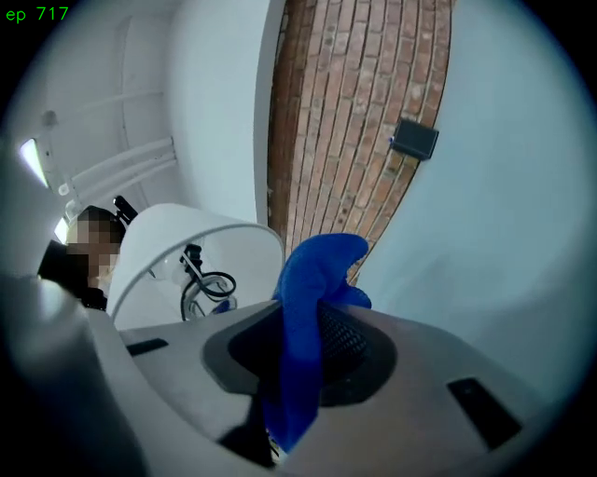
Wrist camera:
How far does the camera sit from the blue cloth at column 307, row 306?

10 cm

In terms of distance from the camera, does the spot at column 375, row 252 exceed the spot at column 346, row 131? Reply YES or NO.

YES

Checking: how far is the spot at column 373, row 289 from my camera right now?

39 cm

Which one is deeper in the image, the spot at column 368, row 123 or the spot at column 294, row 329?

The spot at column 368, row 123

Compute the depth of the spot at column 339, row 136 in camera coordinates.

50 cm

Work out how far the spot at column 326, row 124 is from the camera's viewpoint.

50 cm

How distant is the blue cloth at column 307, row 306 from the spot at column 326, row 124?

66 cm

